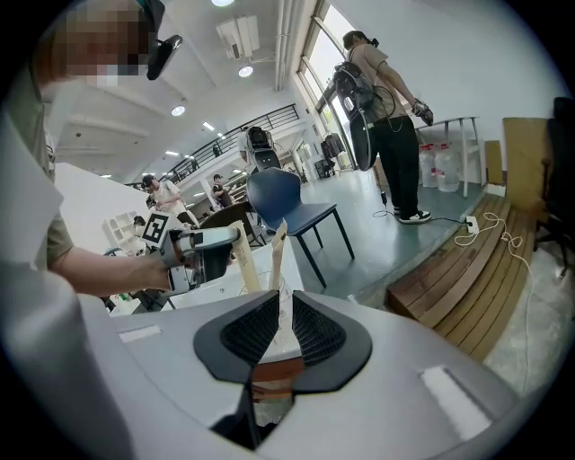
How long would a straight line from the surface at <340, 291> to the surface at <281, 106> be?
6.89 meters

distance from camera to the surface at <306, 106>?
3.97 meters

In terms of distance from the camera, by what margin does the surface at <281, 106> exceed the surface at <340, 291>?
4.02 meters

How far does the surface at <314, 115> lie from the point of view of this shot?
4.02 meters

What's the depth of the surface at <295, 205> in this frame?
1.08 meters

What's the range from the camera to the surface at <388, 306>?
0.72 meters

